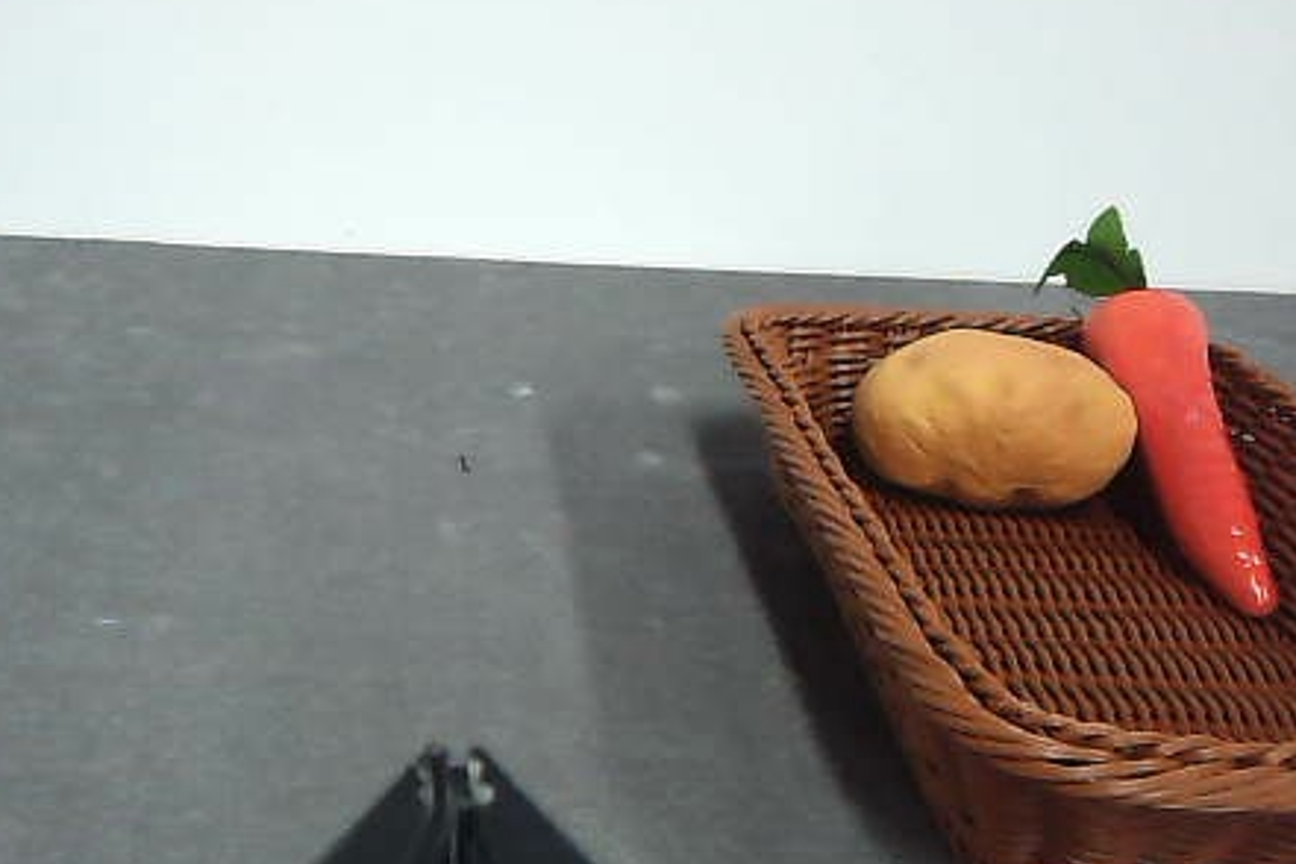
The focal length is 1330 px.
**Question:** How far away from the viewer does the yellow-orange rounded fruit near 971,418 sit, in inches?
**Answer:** 17.7 in

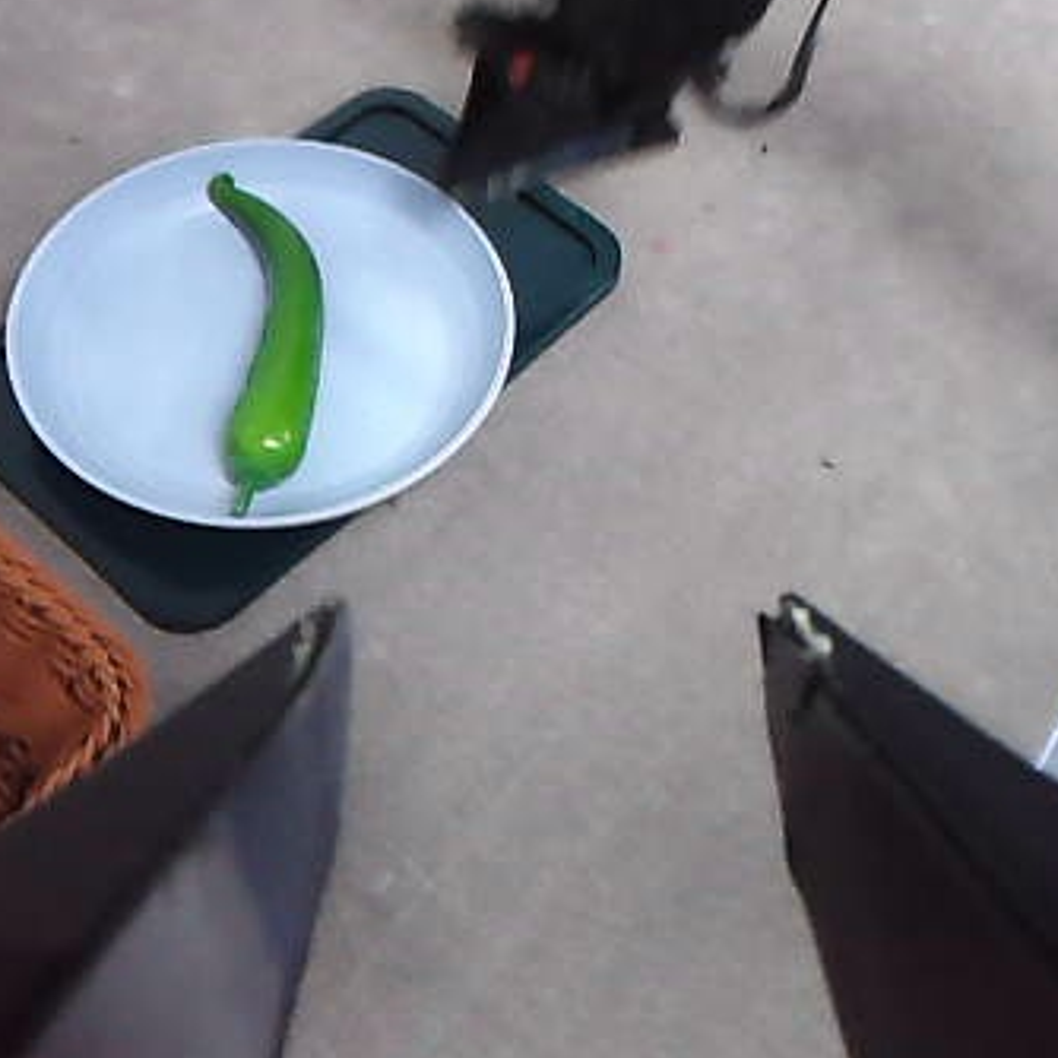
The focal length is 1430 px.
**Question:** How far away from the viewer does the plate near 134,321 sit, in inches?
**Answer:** 23.9 in

